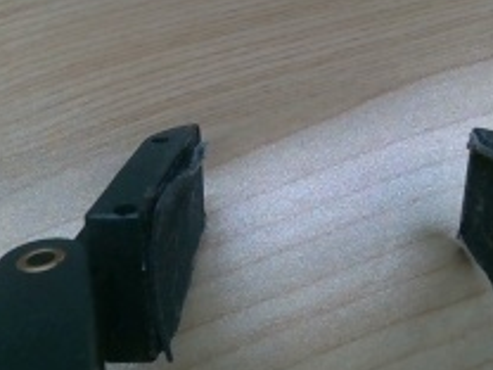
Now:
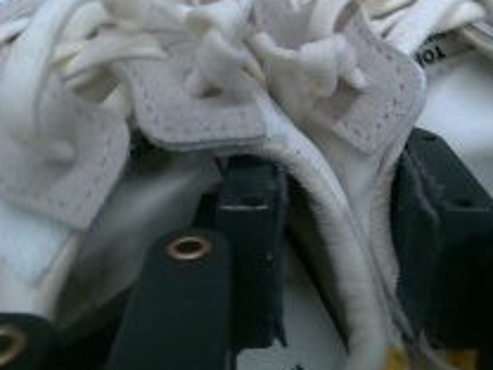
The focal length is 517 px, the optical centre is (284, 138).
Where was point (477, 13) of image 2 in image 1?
out of view
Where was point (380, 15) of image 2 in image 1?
out of view
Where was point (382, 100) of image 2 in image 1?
out of view
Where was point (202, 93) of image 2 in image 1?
out of view
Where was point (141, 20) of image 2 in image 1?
out of view
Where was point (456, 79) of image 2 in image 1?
out of view
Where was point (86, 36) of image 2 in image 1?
out of view
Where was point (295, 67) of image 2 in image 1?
out of view
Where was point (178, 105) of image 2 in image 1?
out of view
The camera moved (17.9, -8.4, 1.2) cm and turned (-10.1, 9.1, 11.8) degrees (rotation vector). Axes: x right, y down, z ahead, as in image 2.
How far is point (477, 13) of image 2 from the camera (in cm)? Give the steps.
In image 1: out of view, so can't triangulate
Depth ≈ 10.1 cm
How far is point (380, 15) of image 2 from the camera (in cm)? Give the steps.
In image 1: out of view, so can't triangulate
Depth ≈ 10.0 cm
